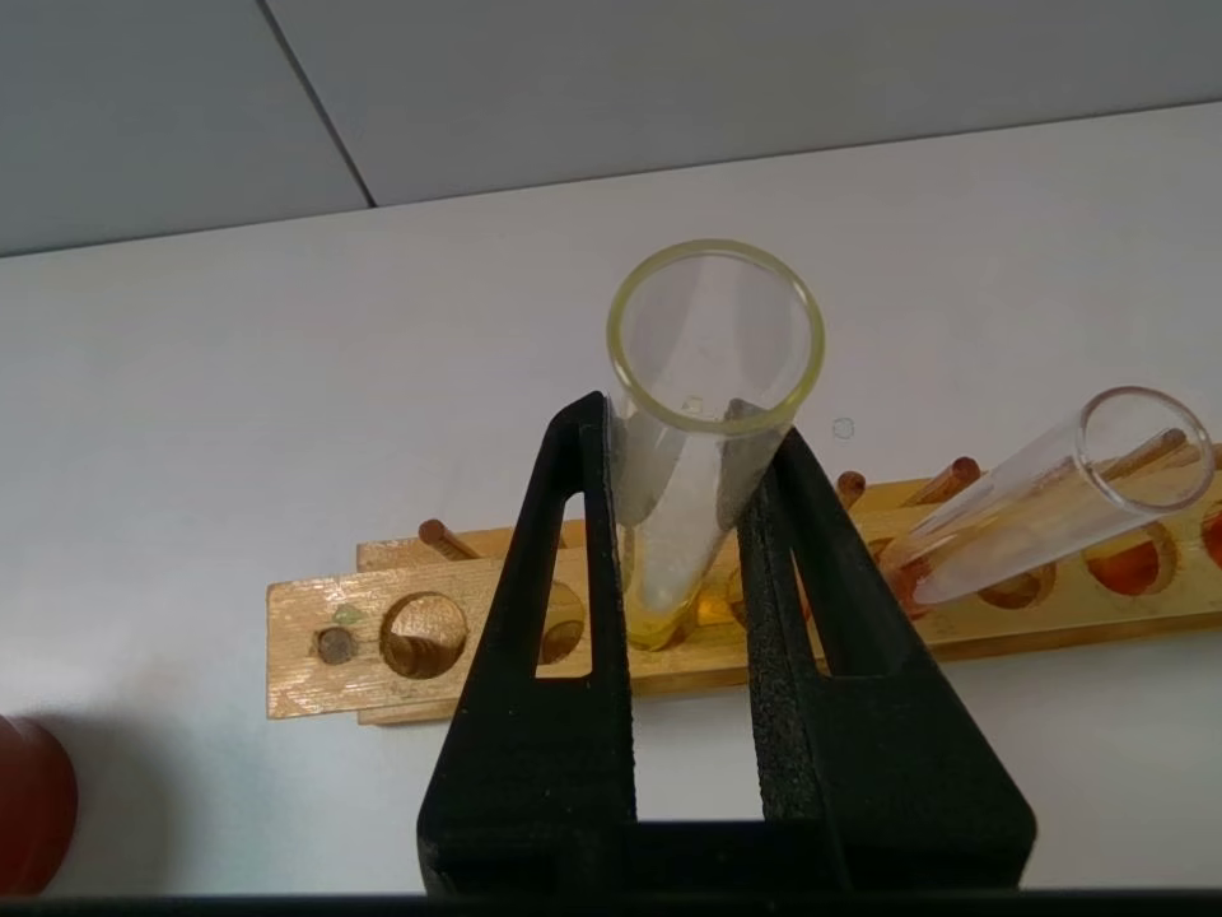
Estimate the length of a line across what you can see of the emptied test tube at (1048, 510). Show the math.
Actual size ≈ 1.7 cm
Opposite edges: (1022, 450), (1067, 554)
Size in the image = sqrt((1067 - 1022)^2 + (554 - 450)^2) = 113 px
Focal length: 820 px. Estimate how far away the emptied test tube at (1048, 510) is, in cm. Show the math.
Distance = focal length * actual size / size in the image = 820 * 1.7 / 113 = 12.3 cm
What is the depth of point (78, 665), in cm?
30.7
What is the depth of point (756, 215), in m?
0.352
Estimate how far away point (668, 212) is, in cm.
35.7
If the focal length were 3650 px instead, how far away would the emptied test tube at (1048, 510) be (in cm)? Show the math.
Distance = focal length * actual size / size in the image = 3650 * 1.7 / 113 = 54.9 cm
